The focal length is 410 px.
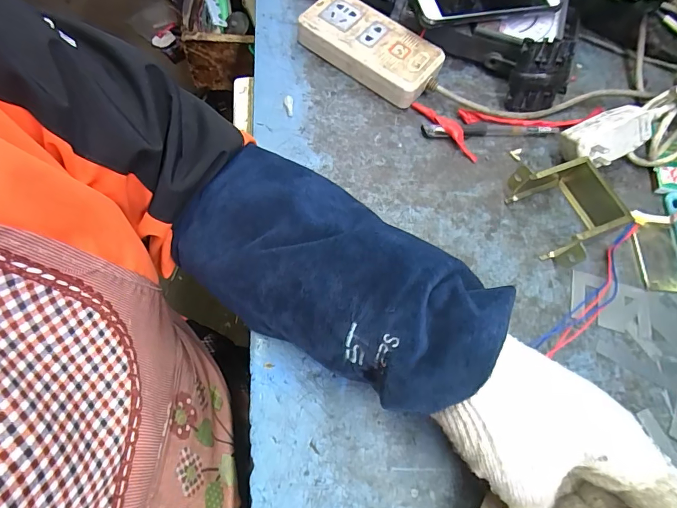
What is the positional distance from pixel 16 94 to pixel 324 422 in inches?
10.79

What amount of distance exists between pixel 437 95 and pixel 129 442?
399 mm

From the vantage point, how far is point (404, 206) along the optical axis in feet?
1.25

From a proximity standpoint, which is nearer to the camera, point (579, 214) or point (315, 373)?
point (315, 373)

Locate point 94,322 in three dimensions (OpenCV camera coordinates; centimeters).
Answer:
(-12.0, 3.3, 19.4)

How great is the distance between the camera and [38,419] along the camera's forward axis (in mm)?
153

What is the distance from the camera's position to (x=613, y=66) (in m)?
0.47

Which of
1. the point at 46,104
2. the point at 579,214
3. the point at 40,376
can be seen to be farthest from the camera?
the point at 579,214

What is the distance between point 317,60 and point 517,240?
0.912 ft

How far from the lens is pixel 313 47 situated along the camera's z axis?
429mm

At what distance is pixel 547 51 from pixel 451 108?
9.6 centimetres

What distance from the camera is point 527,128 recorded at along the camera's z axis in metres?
0.42

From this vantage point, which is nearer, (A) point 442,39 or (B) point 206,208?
(B) point 206,208

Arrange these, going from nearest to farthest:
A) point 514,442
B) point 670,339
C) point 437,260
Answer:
1. point 514,442
2. point 437,260
3. point 670,339

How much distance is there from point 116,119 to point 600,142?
0.40 meters

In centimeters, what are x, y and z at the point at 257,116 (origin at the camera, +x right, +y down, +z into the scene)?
(-8.3, -14.1, 40.3)

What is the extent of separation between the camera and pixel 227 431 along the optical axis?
14.10 inches

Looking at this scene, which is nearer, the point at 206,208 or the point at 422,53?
the point at 206,208

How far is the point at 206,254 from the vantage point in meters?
0.27

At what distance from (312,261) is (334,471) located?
0.16 m

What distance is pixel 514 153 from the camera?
0.41 m

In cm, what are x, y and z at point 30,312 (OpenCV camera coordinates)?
(-13.1, 2.5, 16.7)

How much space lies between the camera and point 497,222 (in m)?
0.39
